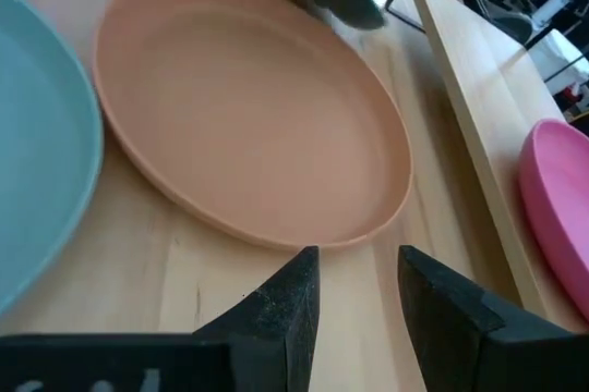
- Project the fingertip-to-light turquoise plate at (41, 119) vector onto the approach axis: how long is it (millimeters)? Tell me briefly.
- About 49 millimeters along the axis.
- Give the lateral move that would center the gripper on the light turquoise plate. Use millimeters. Tell me briefly.
- It comes to 128 millimeters left.
- Am I supposed to move up or down in my camera frame to point at the light turquoise plate? Tell me briefly.
- Go up.
